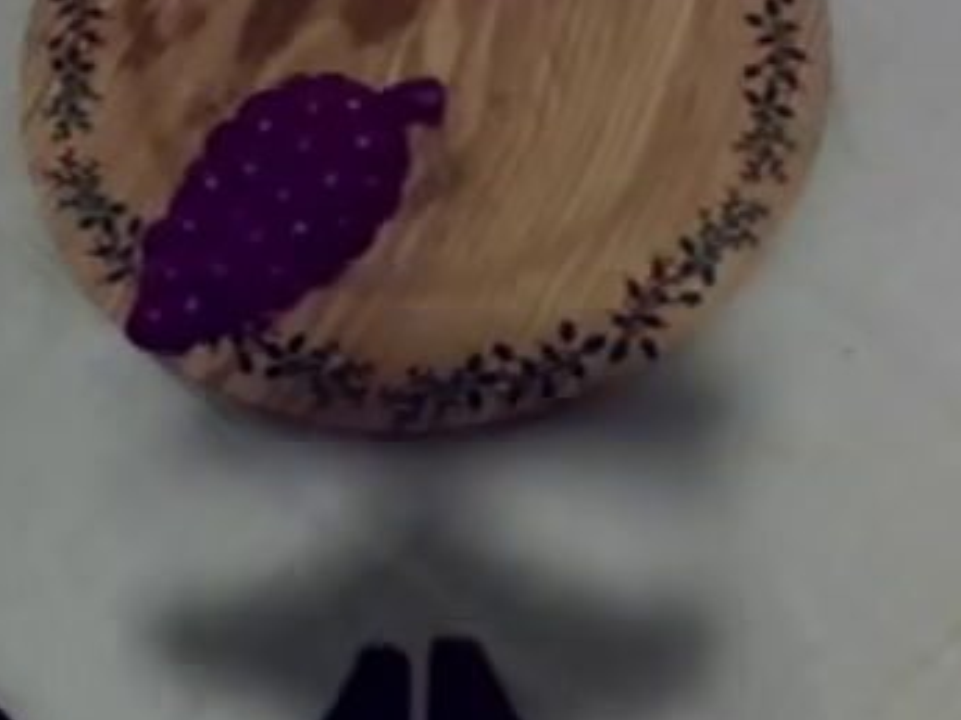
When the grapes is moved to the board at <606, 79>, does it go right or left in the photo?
Right.
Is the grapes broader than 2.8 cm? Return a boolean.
True
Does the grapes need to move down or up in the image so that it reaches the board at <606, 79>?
Up.
